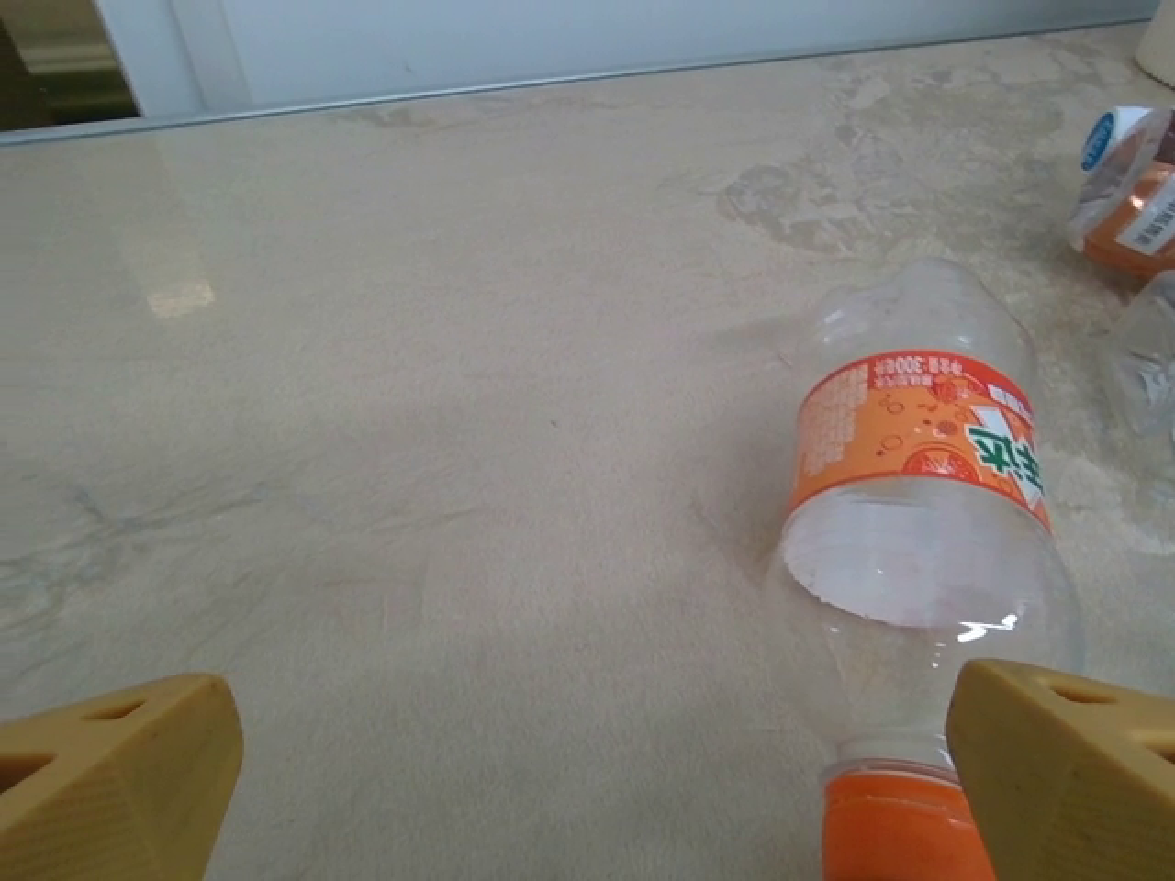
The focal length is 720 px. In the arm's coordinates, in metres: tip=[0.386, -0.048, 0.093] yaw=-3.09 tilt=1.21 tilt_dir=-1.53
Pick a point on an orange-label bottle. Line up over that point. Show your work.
Orange-label bottle: pixel (918, 496)
Going straight down, the gripper lands at: (573, 850)
Gap right in the picture ≈ 0.069 m
Gap up in the picture ≈ 0.053 m
Picture right, in the arm's axes = (cos(yaw), sin(yaw)) = (cos(-3.09), sin(-3.09)) = (-0.999, -0.052)
Picture up, in the arm's axes = (-sin(yaw), cos(yaw)) = (0.052, -0.999)
Move = gap right × picture right + gap up × picture up = 0.069 × (-0.999, -0.052) + 0.053 × (0.052, -0.999) = (-0.066, -0.057) m
Goal = tip + move = (0.386, -0.048) + (-0.066, -0.057) = (0.320, -0.105) m
Length of the move = √((-0.066)² + (-0.057)²) = 0.087 m
Lined up already (within 0.02 m)? 0.087 ≥ 0.02, so no
